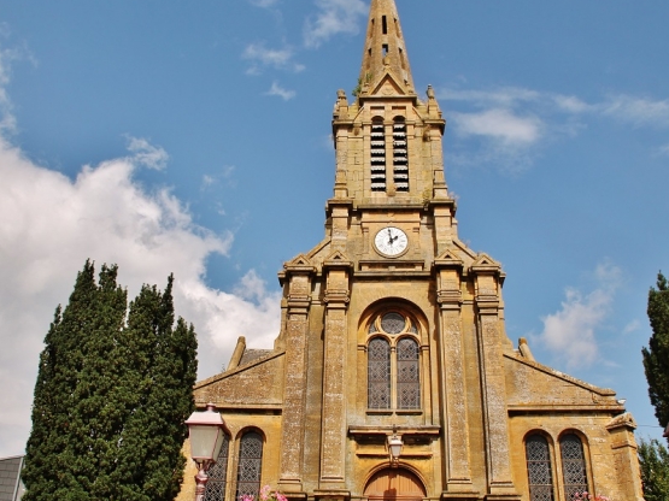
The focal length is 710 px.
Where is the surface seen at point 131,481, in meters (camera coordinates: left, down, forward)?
(4.96, 5.66, 17.31)

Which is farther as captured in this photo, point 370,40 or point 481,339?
point 370,40

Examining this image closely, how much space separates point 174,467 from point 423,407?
31.8 ft

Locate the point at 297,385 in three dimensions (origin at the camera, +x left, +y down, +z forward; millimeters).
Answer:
(1305, 4728, 24752)

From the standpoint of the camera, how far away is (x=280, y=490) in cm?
2251

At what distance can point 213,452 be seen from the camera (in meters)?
12.2

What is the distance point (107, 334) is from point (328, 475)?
8681mm

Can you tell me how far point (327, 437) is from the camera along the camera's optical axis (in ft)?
76.9

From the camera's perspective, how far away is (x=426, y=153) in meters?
31.1

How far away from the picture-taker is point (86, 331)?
736 inches

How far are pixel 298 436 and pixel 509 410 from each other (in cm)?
721

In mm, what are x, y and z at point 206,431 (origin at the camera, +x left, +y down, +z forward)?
(2208, 3135, 12235)

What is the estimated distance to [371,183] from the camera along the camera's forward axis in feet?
99.6

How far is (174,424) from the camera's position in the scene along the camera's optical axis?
61.3 feet

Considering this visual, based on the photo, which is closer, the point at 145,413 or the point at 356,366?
the point at 145,413

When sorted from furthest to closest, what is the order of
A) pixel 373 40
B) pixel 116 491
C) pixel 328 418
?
pixel 373 40, pixel 328 418, pixel 116 491

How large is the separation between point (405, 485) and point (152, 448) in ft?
31.0

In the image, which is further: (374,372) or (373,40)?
(373,40)

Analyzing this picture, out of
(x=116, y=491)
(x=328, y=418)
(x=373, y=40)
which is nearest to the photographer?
(x=116, y=491)

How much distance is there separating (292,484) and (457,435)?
18.5 feet

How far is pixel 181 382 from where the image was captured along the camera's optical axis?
19281 mm

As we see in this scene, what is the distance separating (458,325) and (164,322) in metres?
10.9

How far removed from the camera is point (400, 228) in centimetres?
2881
